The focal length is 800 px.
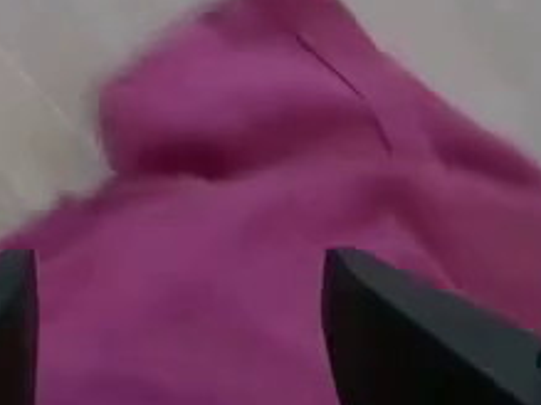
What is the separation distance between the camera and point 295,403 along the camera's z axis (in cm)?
18.8

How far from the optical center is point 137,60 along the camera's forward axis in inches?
7.98

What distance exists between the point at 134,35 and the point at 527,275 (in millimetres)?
110

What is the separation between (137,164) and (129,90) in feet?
0.060

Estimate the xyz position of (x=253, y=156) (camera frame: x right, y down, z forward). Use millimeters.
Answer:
(-5, -11, 196)

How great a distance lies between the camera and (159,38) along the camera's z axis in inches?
8.03

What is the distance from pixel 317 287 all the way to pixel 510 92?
0.070 meters

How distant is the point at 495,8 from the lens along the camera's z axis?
0.214m

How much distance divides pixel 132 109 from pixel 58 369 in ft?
0.208

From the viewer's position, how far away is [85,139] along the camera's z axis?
20.0 centimetres

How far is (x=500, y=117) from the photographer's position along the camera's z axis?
0.695ft

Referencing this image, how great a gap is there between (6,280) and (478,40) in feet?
0.512

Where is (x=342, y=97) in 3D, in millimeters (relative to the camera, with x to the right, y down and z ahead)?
(16, -25, 194)

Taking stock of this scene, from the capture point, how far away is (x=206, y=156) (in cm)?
19.4

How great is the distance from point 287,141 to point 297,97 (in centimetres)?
1.1

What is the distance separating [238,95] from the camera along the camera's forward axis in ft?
0.630

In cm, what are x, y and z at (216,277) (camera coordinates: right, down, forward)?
(-1.3, 1.7, 19.0)

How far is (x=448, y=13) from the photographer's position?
8.38 inches
